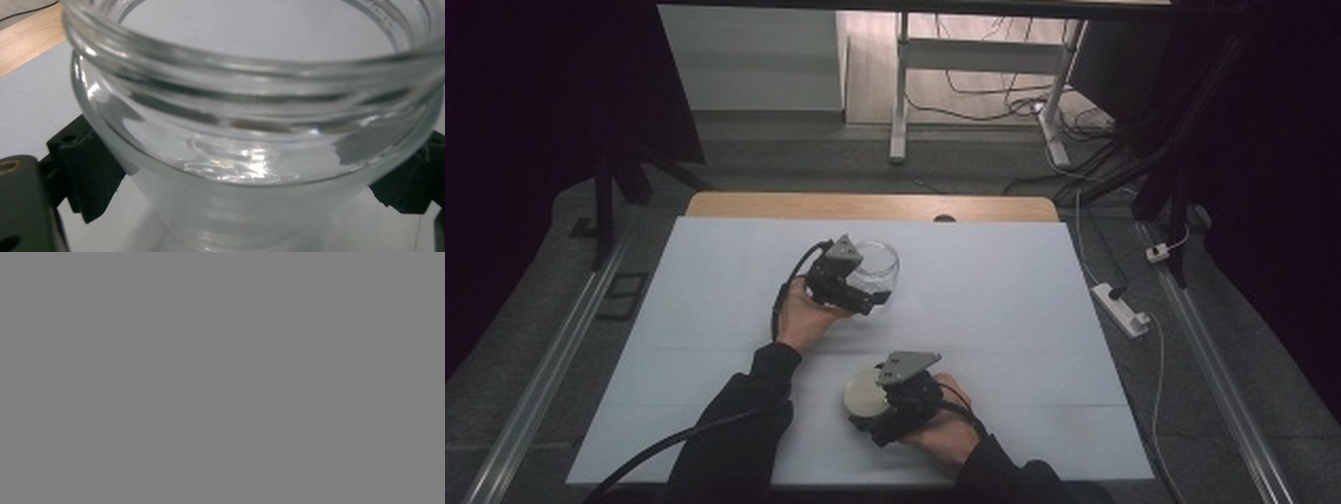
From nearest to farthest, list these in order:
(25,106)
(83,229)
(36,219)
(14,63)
(36,219)
(83,229)
(25,106)
(14,63)

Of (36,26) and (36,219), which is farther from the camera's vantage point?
(36,26)

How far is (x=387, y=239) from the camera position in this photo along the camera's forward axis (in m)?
0.12

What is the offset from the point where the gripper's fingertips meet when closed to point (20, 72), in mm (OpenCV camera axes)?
(-166, -38, 72)

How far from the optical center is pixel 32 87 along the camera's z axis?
17.3cm

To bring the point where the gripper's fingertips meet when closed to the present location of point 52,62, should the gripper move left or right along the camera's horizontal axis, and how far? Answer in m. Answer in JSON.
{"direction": "left", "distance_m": 0.146}

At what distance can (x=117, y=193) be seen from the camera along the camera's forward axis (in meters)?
0.13

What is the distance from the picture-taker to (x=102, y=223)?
0.13 meters

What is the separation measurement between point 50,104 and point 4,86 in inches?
1.68

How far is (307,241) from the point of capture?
0.11m

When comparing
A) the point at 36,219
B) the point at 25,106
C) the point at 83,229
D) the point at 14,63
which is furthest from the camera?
the point at 14,63

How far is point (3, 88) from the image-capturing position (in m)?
0.17

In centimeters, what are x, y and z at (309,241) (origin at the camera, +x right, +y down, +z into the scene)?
(4.2, 5.6, 11.0)

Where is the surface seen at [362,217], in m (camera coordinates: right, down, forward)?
(0.081, 0.053, 0.130)

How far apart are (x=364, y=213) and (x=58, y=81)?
233mm

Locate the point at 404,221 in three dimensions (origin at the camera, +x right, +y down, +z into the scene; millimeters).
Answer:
(105, 54, 130)

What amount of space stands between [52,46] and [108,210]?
17.9 centimetres

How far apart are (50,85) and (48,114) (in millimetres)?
27

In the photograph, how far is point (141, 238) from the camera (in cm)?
12.2

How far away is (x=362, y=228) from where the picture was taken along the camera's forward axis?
0.417ft

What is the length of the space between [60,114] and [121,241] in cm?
10.3

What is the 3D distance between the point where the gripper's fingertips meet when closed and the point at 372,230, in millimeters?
103

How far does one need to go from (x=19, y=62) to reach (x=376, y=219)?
0.30 meters

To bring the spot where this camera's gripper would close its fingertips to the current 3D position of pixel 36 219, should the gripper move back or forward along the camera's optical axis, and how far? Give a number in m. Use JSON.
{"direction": "back", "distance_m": 0.059}

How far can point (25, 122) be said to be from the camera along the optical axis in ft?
0.52

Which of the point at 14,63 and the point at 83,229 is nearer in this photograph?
the point at 83,229

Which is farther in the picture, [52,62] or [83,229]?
[52,62]
